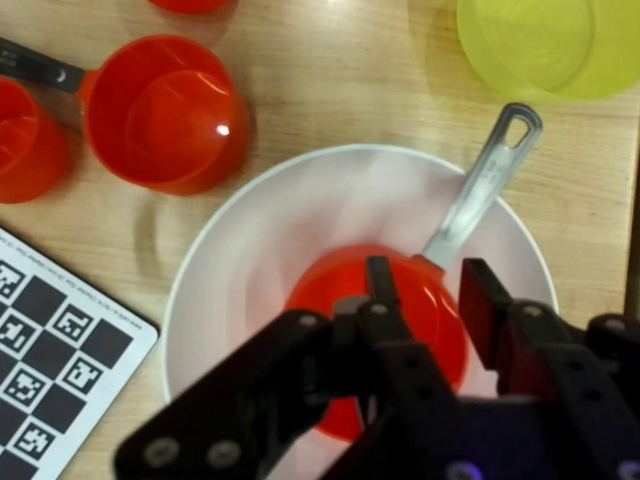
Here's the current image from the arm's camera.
Between the bowl near <229, 273> and point <543, 393>, the one closer to the camera is point <543, 393>.
The segment joining the bowl near <229, 273> and the pot near <329, 283> has a length of 2.0in.
Between the pot near <329, 283> and point <180, 164>, the object deeper in the scene is point <180, 164>.
